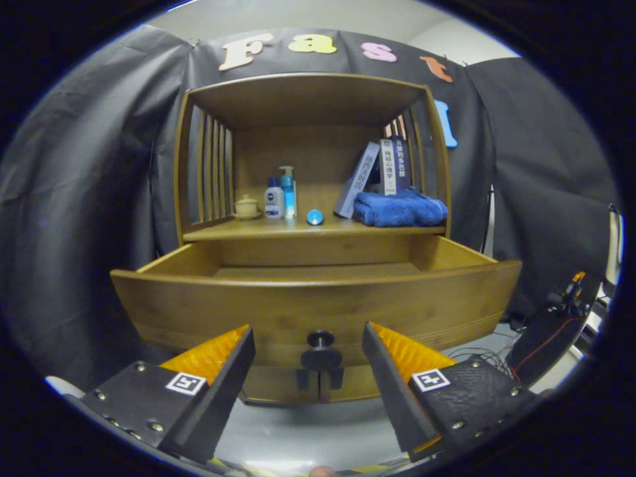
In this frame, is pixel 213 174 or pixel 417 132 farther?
pixel 213 174

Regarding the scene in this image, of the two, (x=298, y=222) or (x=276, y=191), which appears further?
(x=276, y=191)

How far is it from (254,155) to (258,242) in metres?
0.42

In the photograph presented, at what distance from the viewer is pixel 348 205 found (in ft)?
1.85

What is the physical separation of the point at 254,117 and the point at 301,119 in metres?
0.15

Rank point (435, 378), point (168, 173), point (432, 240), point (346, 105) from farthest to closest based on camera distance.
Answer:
point (168, 173) > point (346, 105) > point (432, 240) > point (435, 378)

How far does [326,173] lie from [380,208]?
1.236 feet

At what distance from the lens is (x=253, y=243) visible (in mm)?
443

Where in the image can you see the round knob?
(320, 340)

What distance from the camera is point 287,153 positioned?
68.0cm

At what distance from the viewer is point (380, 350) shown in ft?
0.34

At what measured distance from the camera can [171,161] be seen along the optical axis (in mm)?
633

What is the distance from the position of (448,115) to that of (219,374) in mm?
1150

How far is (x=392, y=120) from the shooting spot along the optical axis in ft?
1.87

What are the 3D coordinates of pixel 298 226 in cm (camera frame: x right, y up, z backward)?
(-4.0, 2.7, -43.9)

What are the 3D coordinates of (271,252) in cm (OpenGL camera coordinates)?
(-9.9, -3.3, -45.1)

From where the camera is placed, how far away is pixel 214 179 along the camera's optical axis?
0.53 m

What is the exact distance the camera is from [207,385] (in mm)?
62

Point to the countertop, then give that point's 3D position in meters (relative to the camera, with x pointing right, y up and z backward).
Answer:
(226, 231), at (-0.185, 0.018, -0.413)
